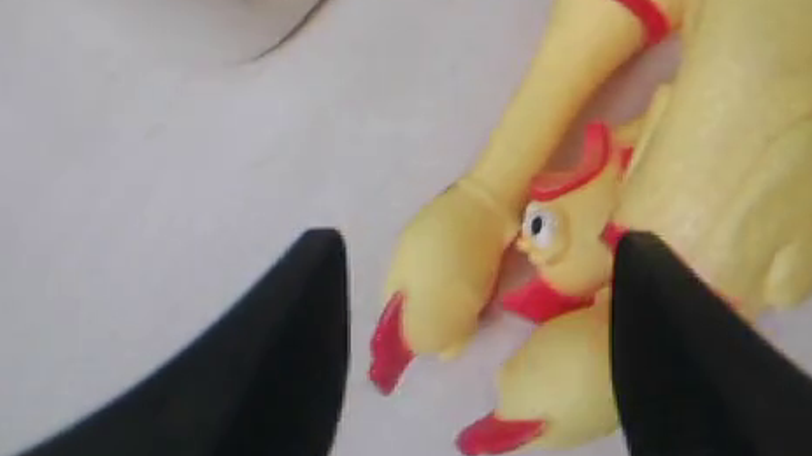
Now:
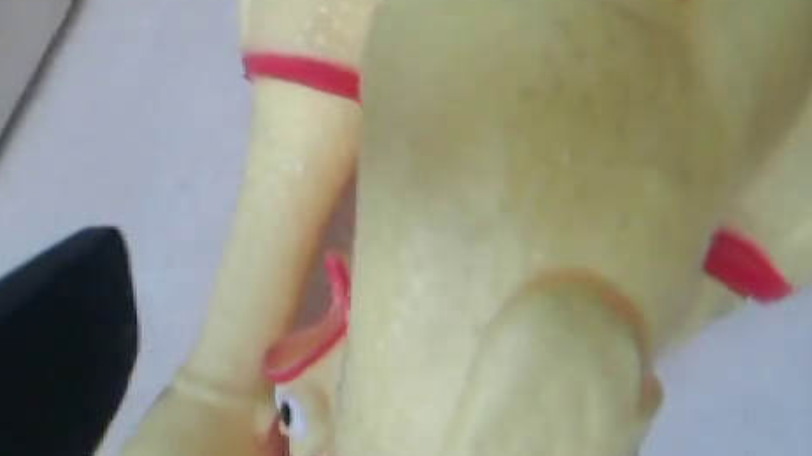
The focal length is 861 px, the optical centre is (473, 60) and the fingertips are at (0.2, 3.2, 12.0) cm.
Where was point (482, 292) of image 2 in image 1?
[775, 114]
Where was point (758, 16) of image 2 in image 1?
out of view
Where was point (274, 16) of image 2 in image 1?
out of view
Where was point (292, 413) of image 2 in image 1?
[543, 223]
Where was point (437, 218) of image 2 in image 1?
[754, 60]
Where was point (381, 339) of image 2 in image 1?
[689, 136]
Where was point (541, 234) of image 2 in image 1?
out of view
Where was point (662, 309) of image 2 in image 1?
out of view
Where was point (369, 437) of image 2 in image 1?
[660, 201]
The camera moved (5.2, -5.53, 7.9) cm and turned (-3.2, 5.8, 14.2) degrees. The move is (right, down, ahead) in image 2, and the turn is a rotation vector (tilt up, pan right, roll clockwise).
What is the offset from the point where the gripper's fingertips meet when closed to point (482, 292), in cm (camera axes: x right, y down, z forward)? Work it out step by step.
Same point in image 1: (775, 114)
Lens distortion: small
Corrected for the turn = (775, 114) rotated by (3.2, -5.8, -14.2) degrees = (679, 2)
Shift in y = 2 - 292 = -290 px
Pixels from centre = 2 - 60 = -58 px
Depth = (focal length * move down - pixels from centre * move ahead) / shift = (861 * (-5.53) - (-58) * 7.9) / (-290) = (-4761.33 - (-458.2)) / (-290) = -4303.13 / (-290) = 14.8 cm
Right of the camera = (x - centre x) * depth / focal length = (482 - 473) * 14.8 / 861 = 0.2 cm
Down from the camera = (y - centre y) * depth / focal length = (292 - 60) * 14.8 / 861 = 4.0 cm
Offset = (right, down, depth) - fingertips = (0.2, 4.0, 14.8) - (0.2, 3.2, 12.0) = (0.0, 0.8, 2.8) cm
Is that point where the fingertips would close? no
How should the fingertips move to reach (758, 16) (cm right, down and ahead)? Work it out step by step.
Same point in image 1: out of view, so can't triangulate
Depth by eye ≈ 16.4 cm
Right of the camera = (x - centre x) * depth / focal length = (758 - 473) * 16.4 / 861 = 5.4 cm
Down from the camera = (y - centre y) * depth / focal length = (16 - 60) * 16.4 / 861 = -0.8 cm
Offset = (right, down, depth) - fingertips = (5.4, -0.8, 16.4) - (0.2, 3.2, 12.0) = (5.2, -4.0, 4.4) cm
Is that point where the fingertips would close? no
